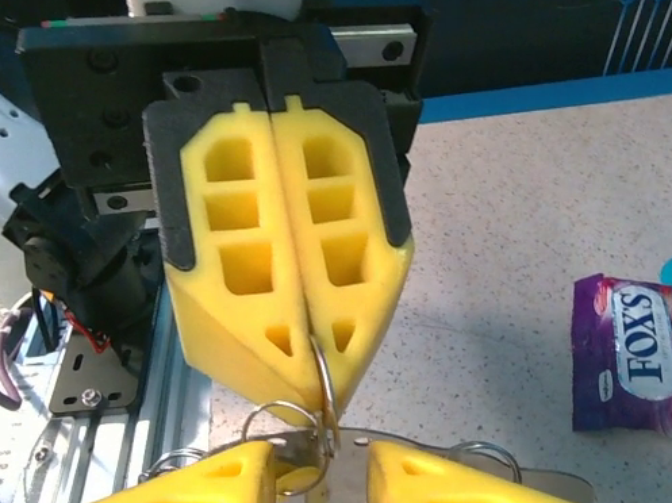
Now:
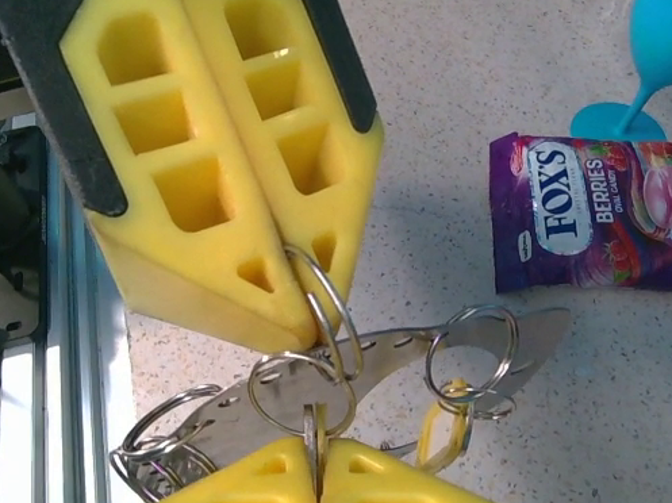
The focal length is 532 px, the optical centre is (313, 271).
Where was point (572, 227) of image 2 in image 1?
[657, 372]
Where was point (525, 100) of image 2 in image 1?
[613, 245]
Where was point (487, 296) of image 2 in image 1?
[563, 432]
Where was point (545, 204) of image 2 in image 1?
[628, 346]
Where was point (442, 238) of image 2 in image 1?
[520, 368]
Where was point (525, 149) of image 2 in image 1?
[609, 290]
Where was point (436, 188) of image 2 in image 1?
[517, 319]
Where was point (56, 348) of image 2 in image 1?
[145, 422]
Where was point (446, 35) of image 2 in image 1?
[537, 180]
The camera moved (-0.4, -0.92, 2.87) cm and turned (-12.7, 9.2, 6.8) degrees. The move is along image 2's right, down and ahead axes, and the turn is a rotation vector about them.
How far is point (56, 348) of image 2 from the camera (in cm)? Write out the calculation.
Match in image 1: (145, 422)
Lens distortion: small
Without the rotation = (145, 422) rotated by (12.7, -9.2, -6.8) degrees = (68, 330)
Parallax in y = 330 - 348 = -18 px
Pixels from centre = 330 - 271 = 59 px
Depth = (focal length · move down - pixels from centre · move ahead) / parallax = (532 · (-0.92) - 59 · 2.87) / (-18) = (-489.44 - 169.33) / (-18) = -658.77 / (-18) = 36.6 cm
